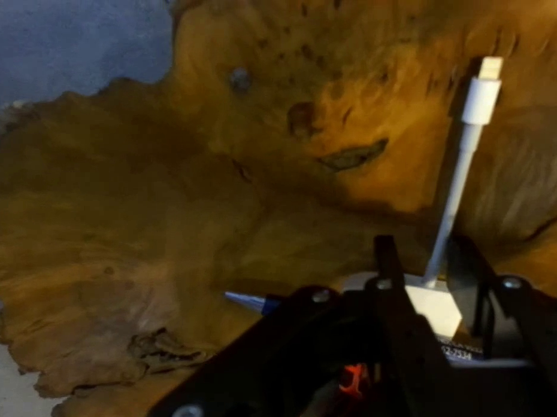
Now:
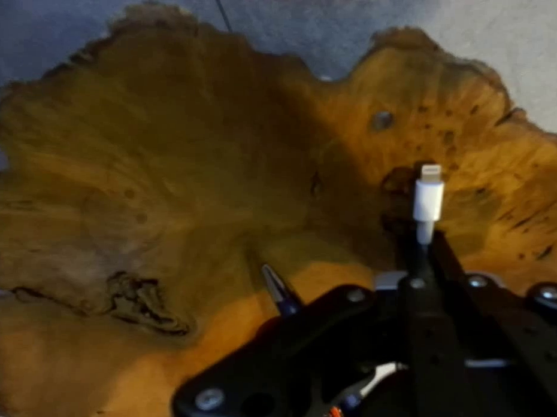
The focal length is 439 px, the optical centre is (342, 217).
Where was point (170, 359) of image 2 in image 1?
hidden
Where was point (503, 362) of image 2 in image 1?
on the gripper
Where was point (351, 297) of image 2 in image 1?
on the gripper
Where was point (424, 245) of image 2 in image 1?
moved
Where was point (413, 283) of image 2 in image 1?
on the gripper
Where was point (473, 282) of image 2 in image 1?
on the gripper
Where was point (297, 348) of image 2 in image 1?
on the gripper
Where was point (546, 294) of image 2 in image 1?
on the gripper
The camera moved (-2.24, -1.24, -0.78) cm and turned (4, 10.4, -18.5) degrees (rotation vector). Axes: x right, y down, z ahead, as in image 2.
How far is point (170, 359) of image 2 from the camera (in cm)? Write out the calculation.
Match in image 1: hidden, so can't triangulate
Depth ~ 16.4 cm
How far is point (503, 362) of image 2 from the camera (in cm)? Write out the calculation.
Match in image 1: it moves with the camera, so can't triangulate
Depth ~ 9.5 cm
